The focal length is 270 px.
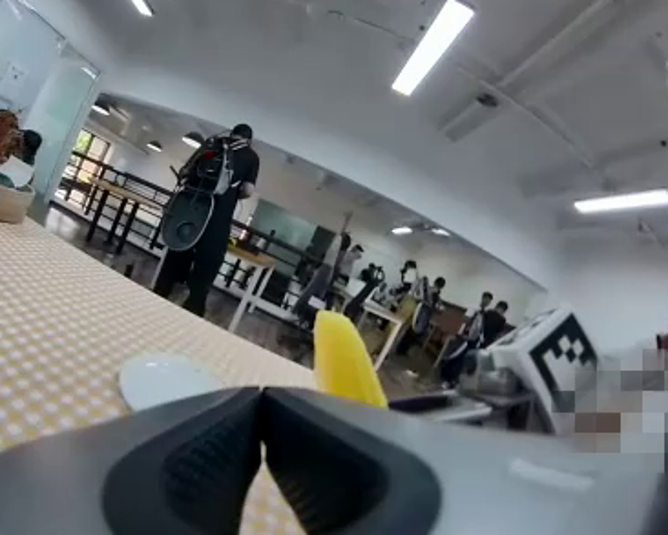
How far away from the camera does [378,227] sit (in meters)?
5.161

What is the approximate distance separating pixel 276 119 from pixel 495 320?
4232 millimetres

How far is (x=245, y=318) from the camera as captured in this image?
9.552ft

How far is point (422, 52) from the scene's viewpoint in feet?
6.133

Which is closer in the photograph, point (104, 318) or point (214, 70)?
point (104, 318)

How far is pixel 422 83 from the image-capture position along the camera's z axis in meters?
3.274

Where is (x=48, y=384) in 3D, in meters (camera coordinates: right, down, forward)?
(-0.253, 0.120, 0.157)

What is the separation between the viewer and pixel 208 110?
10.401 feet

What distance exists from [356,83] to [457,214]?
2324 millimetres

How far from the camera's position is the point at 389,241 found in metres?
5.229

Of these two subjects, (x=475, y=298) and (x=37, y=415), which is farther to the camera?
(x=475, y=298)

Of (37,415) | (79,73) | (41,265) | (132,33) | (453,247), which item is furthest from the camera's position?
(453,247)

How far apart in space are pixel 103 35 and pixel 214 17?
1.712 metres

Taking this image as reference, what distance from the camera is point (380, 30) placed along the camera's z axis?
6.219 ft

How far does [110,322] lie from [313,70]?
419.9cm

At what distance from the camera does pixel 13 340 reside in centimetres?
15.9

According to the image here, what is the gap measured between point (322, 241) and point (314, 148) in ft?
5.814

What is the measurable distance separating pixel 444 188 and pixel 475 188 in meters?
0.535

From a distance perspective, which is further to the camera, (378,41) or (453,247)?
(453,247)

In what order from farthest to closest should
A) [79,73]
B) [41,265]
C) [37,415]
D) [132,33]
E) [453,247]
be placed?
[453,247]
[132,33]
[79,73]
[41,265]
[37,415]

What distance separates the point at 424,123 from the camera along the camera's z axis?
3756mm

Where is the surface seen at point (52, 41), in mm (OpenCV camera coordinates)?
(-3180, -2808, 1511)

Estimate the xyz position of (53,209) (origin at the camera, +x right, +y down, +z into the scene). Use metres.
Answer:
(-3.940, -0.810, 2.555)
